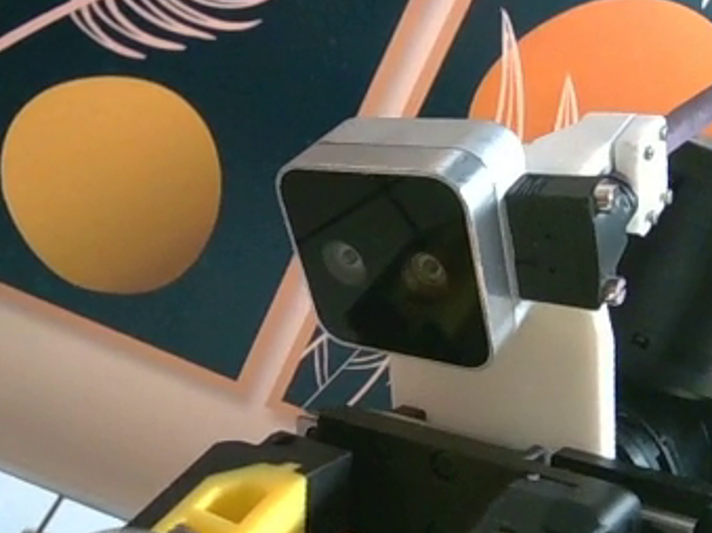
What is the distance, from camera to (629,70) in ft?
2.106

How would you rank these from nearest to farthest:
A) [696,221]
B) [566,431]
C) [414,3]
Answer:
[566,431], [696,221], [414,3]

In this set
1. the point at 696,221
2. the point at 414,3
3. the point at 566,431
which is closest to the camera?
the point at 566,431

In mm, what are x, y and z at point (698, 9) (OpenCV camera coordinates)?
(256, -192, 629)

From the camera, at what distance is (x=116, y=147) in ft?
2.163

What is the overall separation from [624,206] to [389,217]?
1.63 inches

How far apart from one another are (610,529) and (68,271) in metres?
0.619

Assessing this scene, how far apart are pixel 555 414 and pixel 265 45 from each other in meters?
0.519

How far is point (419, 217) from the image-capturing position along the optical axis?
0.478 feet

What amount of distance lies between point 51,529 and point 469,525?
52.8 cm

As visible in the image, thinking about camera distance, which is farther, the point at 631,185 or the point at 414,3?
the point at 414,3

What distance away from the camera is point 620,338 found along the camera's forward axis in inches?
8.58

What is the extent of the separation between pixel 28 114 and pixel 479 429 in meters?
0.571

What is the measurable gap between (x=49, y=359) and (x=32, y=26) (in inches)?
10.74

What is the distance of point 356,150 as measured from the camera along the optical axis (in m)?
0.154

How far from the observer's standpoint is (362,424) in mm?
176

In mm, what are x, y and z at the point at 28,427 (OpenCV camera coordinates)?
(-289, 142, 722)

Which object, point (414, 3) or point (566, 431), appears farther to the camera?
point (414, 3)

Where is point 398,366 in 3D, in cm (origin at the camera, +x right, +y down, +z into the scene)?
(0.9, 2.2, 18.5)

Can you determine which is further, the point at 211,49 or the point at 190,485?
the point at 211,49

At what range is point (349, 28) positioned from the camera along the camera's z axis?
63.4cm

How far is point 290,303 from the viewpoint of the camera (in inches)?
27.37

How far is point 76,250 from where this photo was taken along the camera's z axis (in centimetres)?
68.2
